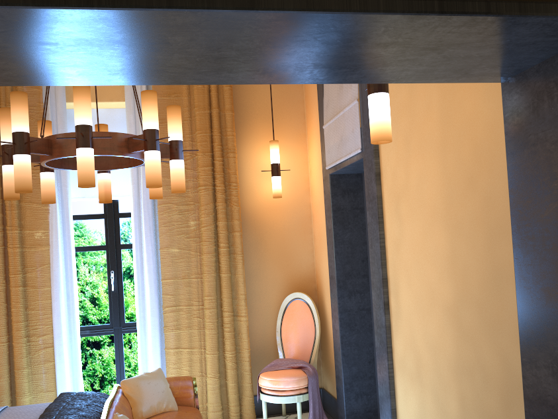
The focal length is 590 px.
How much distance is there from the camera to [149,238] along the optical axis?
207 inches

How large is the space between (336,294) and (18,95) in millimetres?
2874

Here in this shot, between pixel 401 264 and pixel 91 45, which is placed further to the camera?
pixel 401 264

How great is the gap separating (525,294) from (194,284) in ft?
12.2

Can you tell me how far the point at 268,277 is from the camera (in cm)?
559

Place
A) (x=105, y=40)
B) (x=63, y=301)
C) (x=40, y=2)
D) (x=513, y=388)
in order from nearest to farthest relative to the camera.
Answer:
(x=40, y=2) → (x=105, y=40) → (x=513, y=388) → (x=63, y=301)

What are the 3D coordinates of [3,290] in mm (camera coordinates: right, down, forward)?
(-2327, 683, 4945)

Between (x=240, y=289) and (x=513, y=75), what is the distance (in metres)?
3.71

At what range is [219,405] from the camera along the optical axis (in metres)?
5.19

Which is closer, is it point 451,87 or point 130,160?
point 451,87

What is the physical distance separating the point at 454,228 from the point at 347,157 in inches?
61.6

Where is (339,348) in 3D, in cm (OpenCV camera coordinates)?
(51, 116, 486)

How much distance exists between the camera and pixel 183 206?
5331 mm

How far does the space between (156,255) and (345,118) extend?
216 cm

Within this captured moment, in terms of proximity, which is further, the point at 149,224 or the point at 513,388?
the point at 149,224

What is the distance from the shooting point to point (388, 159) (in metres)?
3.75

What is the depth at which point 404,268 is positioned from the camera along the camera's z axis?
3.57 metres

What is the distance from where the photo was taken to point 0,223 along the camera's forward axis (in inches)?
196

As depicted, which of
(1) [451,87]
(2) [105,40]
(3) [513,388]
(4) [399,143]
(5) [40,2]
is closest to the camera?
(5) [40,2]

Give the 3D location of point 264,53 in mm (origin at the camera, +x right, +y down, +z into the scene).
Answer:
(-40, -426, 1628)

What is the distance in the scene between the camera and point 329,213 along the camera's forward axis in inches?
196

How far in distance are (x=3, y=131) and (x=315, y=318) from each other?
3.08 metres

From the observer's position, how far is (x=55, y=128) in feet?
17.2
